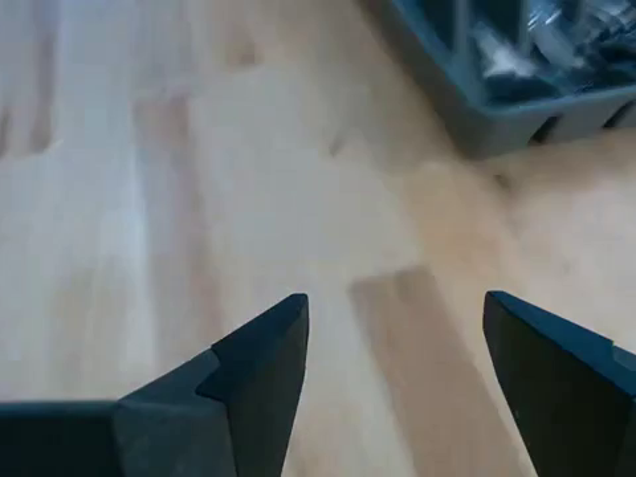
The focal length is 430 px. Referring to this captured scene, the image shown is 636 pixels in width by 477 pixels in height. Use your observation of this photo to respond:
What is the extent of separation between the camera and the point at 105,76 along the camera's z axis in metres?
0.291

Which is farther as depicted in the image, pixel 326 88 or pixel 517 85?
pixel 326 88

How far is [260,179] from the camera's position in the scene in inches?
9.65

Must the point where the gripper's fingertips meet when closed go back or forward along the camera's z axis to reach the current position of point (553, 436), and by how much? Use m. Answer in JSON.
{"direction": "back", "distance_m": 0.036}

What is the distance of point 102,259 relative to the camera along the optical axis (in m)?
0.215

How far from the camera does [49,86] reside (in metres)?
0.283

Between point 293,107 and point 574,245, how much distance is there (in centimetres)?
18.9

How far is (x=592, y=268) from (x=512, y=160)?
82mm

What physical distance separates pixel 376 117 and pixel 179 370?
240mm

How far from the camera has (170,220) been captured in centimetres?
22.8

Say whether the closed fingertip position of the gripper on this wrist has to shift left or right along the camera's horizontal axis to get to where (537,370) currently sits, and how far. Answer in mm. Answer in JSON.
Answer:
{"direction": "right", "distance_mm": 20}

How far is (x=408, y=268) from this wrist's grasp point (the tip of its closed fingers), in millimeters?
110

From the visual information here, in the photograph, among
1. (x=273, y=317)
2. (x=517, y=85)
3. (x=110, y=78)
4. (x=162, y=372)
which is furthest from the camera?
(x=110, y=78)

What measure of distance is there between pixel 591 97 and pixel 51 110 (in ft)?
1.032

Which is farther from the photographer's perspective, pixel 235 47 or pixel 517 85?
pixel 235 47

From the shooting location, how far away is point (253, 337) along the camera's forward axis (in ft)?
0.252

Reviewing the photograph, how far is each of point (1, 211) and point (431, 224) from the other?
219 mm

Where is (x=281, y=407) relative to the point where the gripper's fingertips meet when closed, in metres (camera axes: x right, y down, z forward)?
(-0.028, 0.012, -0.028)

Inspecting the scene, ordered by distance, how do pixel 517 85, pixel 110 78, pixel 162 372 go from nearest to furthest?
pixel 162 372 < pixel 517 85 < pixel 110 78

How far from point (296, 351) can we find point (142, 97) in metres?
0.246

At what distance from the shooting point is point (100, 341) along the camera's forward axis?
0.191 metres

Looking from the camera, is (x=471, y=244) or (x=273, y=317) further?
(x=471, y=244)

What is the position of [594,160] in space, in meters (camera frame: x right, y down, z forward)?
(0.179, -0.050, 0.261)

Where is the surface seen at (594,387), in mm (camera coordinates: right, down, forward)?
(42, 23, 61)

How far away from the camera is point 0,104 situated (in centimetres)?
27.3

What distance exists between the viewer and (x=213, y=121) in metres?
0.271

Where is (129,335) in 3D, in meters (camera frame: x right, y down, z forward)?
(-0.081, 0.042, 0.193)
